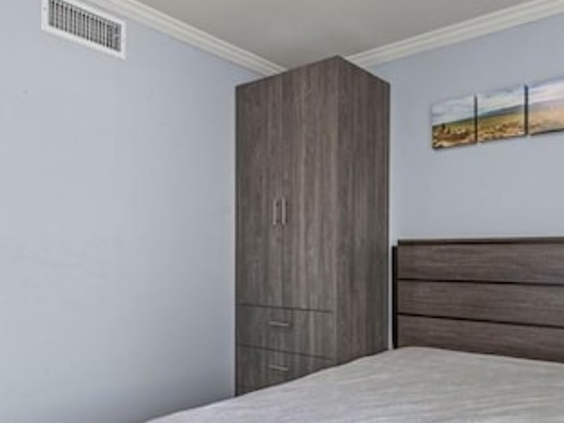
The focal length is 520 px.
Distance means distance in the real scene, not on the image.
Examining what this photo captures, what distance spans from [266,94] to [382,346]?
1722 millimetres

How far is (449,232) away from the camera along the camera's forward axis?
9.79 feet

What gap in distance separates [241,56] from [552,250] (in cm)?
225

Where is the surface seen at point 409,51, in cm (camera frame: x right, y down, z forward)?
(80, -97, 328)

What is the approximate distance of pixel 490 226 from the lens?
2810 mm

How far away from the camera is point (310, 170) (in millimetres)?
3072

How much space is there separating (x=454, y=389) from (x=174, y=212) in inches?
75.4

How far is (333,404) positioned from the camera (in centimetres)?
170

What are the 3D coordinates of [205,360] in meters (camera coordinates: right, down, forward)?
(-0.46, 0.93, 3.22)

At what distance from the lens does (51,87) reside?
8.75 ft

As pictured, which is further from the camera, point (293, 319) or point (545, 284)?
point (293, 319)

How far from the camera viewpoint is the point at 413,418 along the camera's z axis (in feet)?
5.01

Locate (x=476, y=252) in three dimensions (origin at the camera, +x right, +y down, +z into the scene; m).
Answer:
(1.04, 0.22, 2.67)

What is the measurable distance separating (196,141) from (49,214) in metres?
1.01

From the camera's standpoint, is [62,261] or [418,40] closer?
[62,261]

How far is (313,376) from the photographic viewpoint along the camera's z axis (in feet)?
7.01

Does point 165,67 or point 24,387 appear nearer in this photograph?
point 24,387

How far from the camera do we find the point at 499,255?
8.45 ft

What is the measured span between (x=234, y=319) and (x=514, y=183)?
1921 mm

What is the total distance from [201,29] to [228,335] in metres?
1.86

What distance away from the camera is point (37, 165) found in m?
2.58
